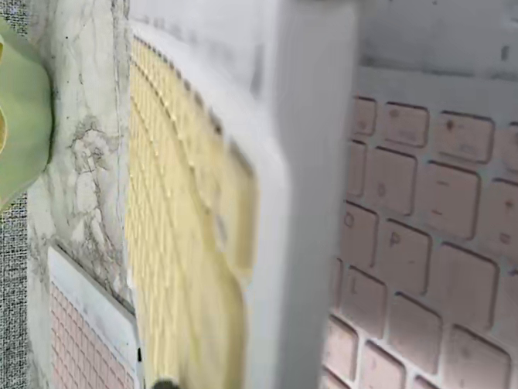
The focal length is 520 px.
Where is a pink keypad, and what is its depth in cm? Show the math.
Position in the image: (448, 187)
Edges: (442, 231), (451, 167)
Size in pixels = √((451 − 442)² + (231 − 167)²) = 65 px
True size ≈ 1.4 cm
Distance from the camera = focal length × true size / size in pixels = 520 × 1.4 / 65 = 11.2 cm
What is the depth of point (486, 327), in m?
0.112
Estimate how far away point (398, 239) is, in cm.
13.2
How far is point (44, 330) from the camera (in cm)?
61.3
